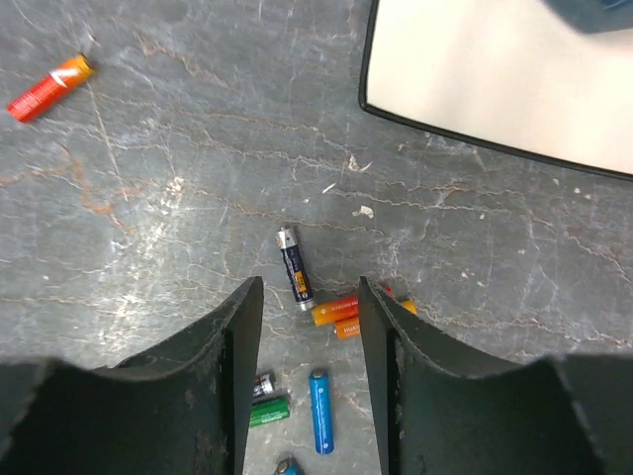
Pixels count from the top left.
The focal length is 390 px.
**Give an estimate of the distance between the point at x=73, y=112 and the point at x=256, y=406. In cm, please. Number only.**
17.5

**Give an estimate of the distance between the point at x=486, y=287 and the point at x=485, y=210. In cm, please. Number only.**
4.2

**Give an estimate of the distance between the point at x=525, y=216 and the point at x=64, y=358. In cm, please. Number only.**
25.6

